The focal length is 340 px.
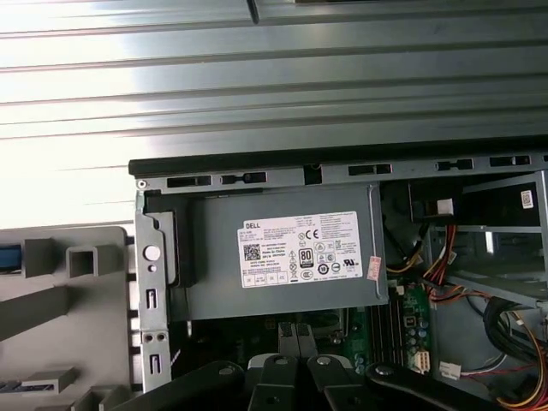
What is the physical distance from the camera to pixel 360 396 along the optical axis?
8.8cm

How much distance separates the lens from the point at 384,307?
35.1cm

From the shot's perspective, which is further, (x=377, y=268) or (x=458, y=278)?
(x=458, y=278)

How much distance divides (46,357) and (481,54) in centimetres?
59.5

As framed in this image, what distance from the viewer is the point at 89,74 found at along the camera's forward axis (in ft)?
1.239

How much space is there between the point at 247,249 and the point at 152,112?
242 millimetres

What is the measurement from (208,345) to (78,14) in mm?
395

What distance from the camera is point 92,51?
1.243ft

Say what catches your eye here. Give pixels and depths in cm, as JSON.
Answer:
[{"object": "labelled power-supply box", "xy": [282, 258], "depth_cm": 21.6}, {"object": "grey fixture", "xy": [60, 292], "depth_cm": 34.9}]

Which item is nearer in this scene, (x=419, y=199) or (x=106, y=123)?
(x=419, y=199)

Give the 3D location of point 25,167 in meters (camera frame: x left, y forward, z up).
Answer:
(0.275, 0.371, 0.047)

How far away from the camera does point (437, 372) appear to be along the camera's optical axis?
1.179 feet

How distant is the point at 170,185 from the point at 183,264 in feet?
0.159

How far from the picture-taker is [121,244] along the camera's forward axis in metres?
0.366

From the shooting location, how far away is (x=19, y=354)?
35.5cm

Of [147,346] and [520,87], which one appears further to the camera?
[520,87]

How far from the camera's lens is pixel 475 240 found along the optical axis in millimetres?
369

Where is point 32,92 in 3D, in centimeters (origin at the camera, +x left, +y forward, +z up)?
(27.0, 37.5, 13.2)
